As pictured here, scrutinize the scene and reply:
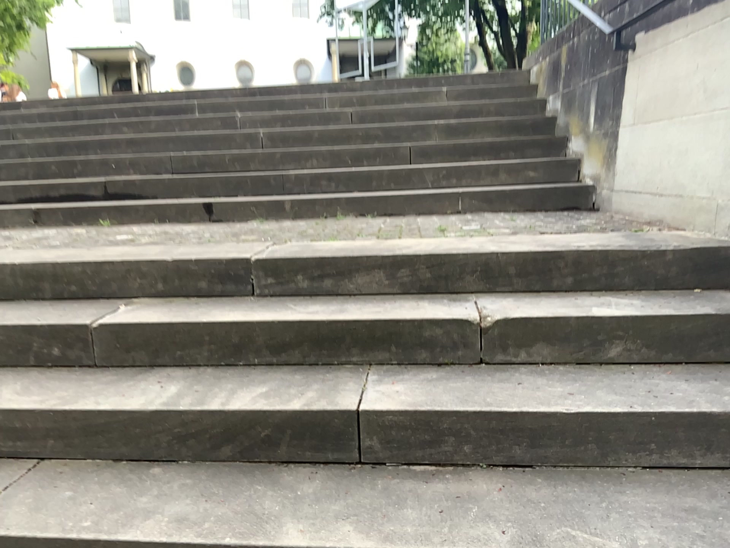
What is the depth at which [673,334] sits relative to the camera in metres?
1.78

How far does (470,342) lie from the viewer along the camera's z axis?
1841mm

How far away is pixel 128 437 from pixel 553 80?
3886 mm

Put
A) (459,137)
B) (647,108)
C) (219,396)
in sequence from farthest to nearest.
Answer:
(459,137)
(647,108)
(219,396)

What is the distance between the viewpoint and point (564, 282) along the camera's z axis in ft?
6.60

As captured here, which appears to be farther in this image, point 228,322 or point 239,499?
point 228,322

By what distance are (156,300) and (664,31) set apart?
93.8 inches

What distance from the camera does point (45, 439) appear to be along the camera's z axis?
1685mm

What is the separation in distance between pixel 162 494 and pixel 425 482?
0.63 meters

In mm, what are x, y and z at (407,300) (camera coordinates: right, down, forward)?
(168, 87, 2098)

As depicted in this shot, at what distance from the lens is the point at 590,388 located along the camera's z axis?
1.57 m

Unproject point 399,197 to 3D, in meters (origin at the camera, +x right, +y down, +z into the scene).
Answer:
(0.25, -0.48, 3.83)

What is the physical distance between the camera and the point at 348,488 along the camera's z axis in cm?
146

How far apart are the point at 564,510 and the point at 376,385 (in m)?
0.58

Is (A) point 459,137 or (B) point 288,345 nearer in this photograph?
(B) point 288,345

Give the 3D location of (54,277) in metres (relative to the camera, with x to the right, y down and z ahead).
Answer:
(-1.21, 0.01, 2.42)

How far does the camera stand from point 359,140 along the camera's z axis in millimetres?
4617

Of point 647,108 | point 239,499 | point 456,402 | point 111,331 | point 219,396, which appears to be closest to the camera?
point 239,499

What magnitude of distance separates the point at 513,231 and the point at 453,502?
76.9 inches

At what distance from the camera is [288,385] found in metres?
1.72

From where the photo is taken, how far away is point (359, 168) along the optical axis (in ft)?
13.8

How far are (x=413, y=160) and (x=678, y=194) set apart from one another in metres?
2.06

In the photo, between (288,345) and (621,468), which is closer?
(621,468)
